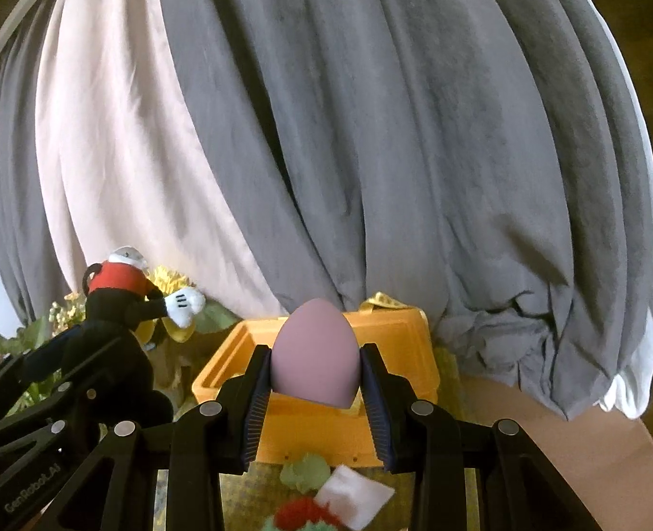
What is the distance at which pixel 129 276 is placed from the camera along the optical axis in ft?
0.50

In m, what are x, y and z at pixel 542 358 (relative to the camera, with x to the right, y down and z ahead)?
(0.369, 0.153, 0.386)

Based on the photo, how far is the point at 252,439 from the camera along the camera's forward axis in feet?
0.23

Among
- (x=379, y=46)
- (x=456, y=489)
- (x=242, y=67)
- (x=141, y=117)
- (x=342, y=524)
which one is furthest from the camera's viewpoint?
(x=141, y=117)

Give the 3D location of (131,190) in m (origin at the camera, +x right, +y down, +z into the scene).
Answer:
(-0.362, -0.144, 0.456)

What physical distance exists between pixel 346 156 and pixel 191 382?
50.7cm

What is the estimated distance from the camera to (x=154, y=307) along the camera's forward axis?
15.2cm

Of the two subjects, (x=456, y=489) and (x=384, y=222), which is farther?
(x=384, y=222)

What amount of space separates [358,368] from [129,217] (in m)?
0.55

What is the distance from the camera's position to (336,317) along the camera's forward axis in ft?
0.38

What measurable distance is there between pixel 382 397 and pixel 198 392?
307 millimetres

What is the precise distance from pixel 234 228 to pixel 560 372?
624 mm

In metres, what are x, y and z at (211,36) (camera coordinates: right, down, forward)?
(-0.161, -0.333, 0.309)

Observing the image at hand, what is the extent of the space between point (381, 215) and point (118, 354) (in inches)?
13.67

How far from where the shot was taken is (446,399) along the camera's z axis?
0.41 metres

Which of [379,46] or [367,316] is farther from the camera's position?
[367,316]

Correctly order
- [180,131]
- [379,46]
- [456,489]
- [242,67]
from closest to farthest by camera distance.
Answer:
[456,489]
[379,46]
[242,67]
[180,131]

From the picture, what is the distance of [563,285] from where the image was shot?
0.32m

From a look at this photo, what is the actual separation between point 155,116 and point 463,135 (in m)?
0.50

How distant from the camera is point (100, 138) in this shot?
0.41m

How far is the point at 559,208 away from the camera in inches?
10.96

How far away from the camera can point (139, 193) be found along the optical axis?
0.45m

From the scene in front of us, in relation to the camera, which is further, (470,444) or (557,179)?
(557,179)
